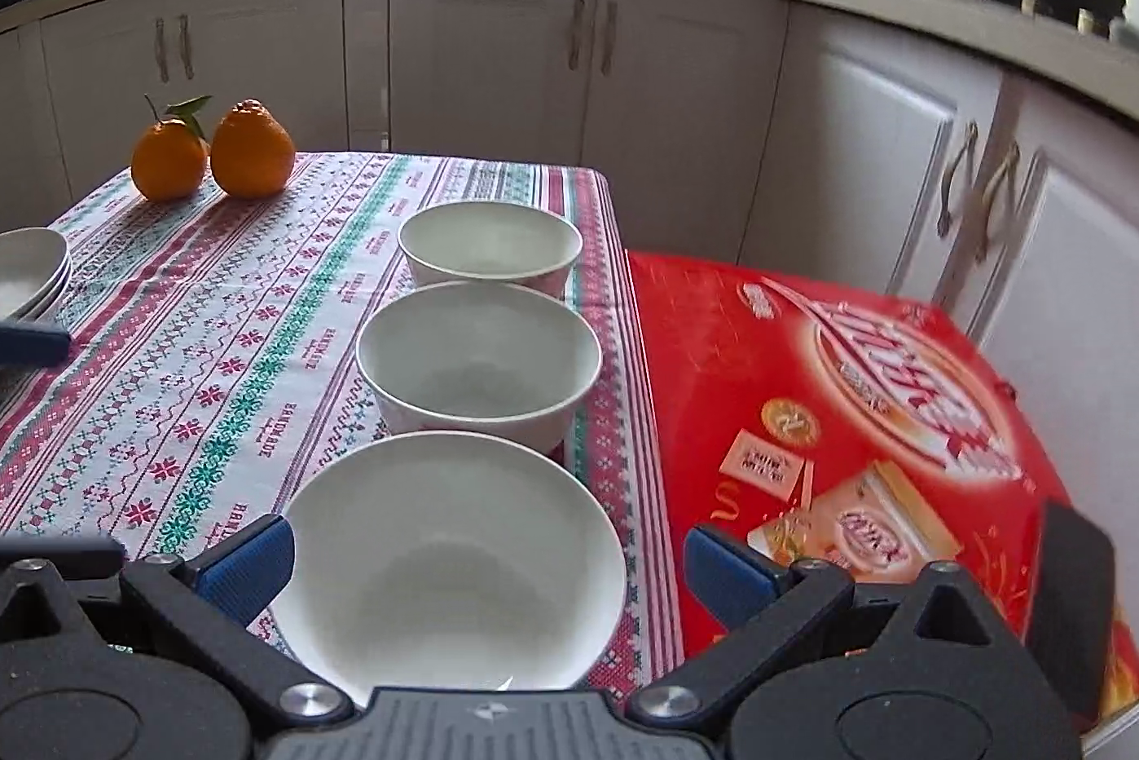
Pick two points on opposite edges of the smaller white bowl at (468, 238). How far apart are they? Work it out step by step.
Physical span ~ 10.9 cm
Edge pixels: (399, 239), (580, 254)
Span in pixels = sqrt((580 - 399)**2 + (254 - 239)**2) = 182 px
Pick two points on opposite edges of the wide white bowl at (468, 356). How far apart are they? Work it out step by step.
Physical span ~ 10.7 cm
Edge pixels: (356, 347), (597, 377)
Span in pixels = sqrt((597 - 356)**2 + (377 - 347)**2) = 243 px
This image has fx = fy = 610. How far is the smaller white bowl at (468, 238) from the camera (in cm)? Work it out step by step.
Depth = focal length * physical span / span in pixels = 610 * 10.9 / 182 = 36.5 cm
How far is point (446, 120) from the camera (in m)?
1.09
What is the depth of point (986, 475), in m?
0.30
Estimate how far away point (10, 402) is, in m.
0.29
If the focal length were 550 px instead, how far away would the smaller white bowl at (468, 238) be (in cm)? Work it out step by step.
Depth = focal length * physical span / span in pixels = 550 * 10.9 / 182 = 32.9 cm
